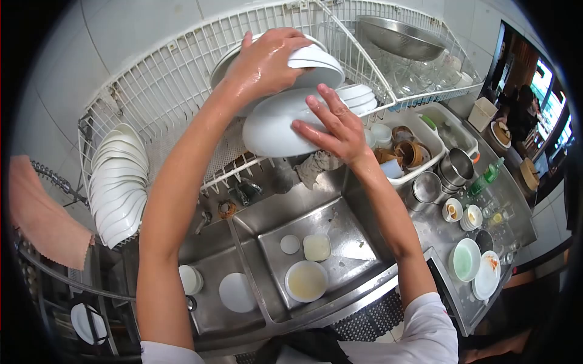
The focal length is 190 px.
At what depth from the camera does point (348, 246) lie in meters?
1.024

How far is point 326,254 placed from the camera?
3.284 feet

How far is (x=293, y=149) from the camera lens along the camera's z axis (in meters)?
0.270

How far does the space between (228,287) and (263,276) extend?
0.709ft

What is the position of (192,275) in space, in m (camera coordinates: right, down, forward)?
(-0.610, 0.524, 0.899)

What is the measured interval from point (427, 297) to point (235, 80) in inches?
16.77

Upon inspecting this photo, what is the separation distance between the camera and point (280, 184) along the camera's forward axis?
829 millimetres

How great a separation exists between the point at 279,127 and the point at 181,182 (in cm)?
16.2

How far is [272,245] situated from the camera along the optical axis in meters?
1.074

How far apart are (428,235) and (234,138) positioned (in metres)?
0.832

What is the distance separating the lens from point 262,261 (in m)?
1.011

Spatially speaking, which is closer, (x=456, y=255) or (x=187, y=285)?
(x=456, y=255)

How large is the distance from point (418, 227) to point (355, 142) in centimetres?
66.0

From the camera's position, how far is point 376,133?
31.90 inches

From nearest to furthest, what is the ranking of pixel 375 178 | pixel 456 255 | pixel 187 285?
pixel 375 178
pixel 456 255
pixel 187 285

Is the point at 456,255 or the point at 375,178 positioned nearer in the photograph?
the point at 375,178

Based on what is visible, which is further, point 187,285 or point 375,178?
point 187,285

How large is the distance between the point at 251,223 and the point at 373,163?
90.5cm

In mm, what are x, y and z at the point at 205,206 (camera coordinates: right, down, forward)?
(-429, 90, 815)

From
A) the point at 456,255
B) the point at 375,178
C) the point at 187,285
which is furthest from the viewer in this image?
the point at 187,285

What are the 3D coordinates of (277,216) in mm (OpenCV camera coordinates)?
(-104, 170, 1102)

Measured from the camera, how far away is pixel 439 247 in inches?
23.29

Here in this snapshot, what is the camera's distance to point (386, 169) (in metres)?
0.630
